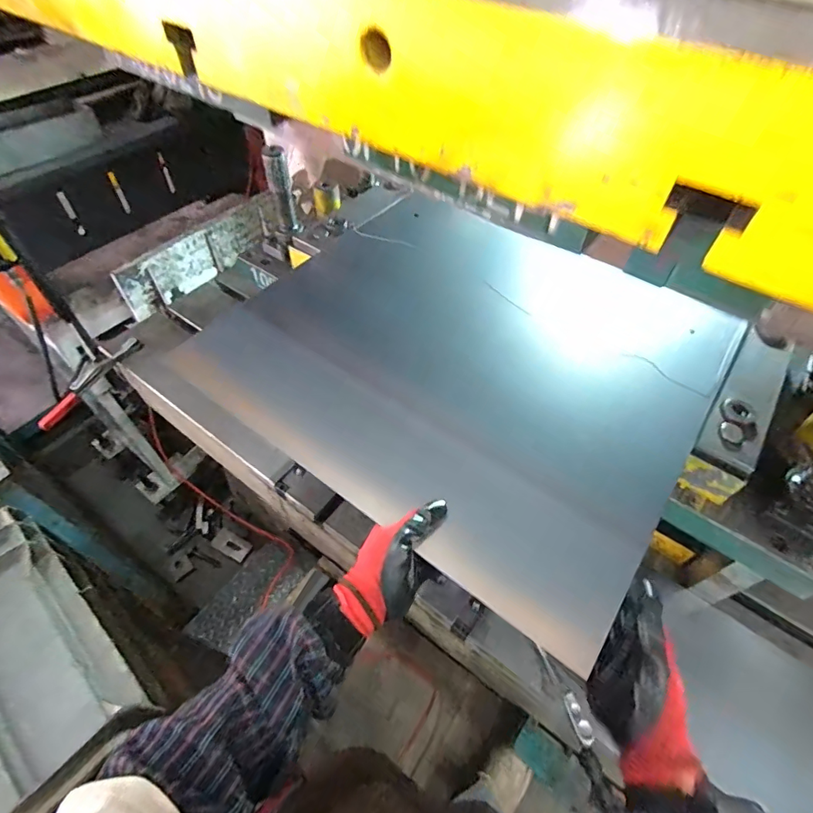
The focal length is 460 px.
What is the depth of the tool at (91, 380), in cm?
100.0
